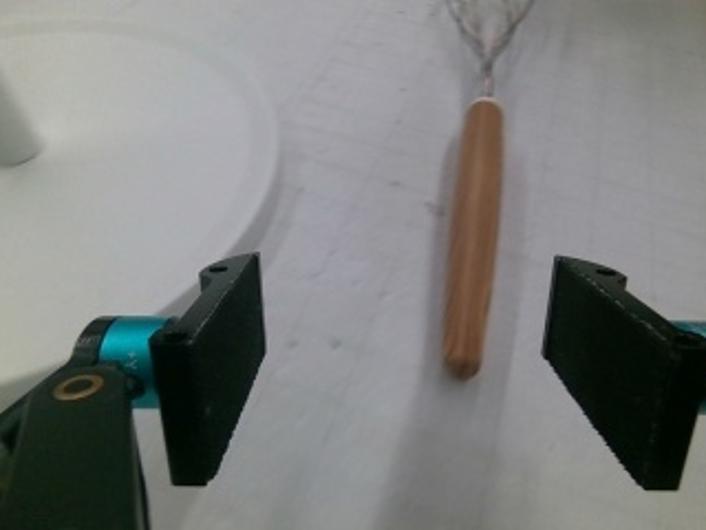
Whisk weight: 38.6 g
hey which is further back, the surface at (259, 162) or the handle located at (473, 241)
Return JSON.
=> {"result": "surface at (259, 162)"}
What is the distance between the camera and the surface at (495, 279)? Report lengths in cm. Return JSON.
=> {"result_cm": 18.0}
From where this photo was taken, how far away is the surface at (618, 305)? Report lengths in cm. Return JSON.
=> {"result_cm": 8.0}
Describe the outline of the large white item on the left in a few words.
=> round, with a curved edge
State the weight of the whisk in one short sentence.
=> The whisk weighs 38.6 g.
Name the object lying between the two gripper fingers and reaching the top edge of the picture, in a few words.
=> a whisk with a wooden handle
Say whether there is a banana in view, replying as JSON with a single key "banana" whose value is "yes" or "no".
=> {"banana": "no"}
